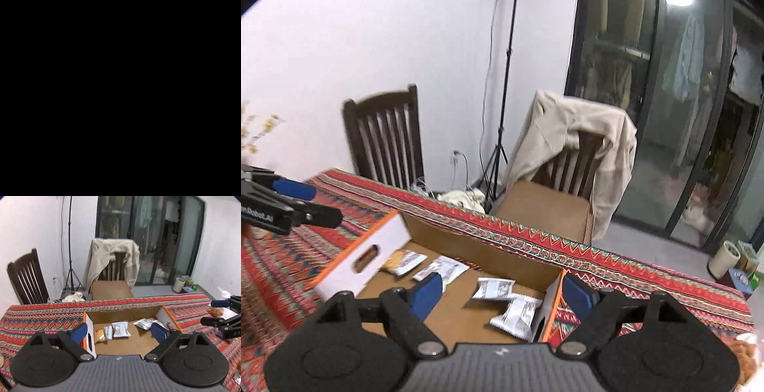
Depth-wise, the point at <141, 228> exceeds the beige jacket seen at <99, 256> by 94.4 cm.
Along the camera's viewing axis, the yellow-filled packet seen at <99, 334> is 36.1 cm out.
Looking at the open cardboard box seen at <128, 344> and the point at <151, 203>, the camera sits closer to the open cardboard box seen at <128, 344>.
The silver packet seen at <120, 329> has a depth from the camera of 39.5 cm.
The camera is separated from the point at <151, 275> by 215.5 cm.
The direct distance between the beige jacket seen at <99, 256> and the open cardboard box seen at <128, 344> works out to 88.0 cm.
Of the two, the tablecloth seen at <37, 321> and the point at <95, 273>, the one nearest the camera is the tablecloth seen at <37, 321>.
A string stretched from the yellow-filled packet seen at <99, 334> to the silver packet seen at <120, 329> would measure 8.0 cm.
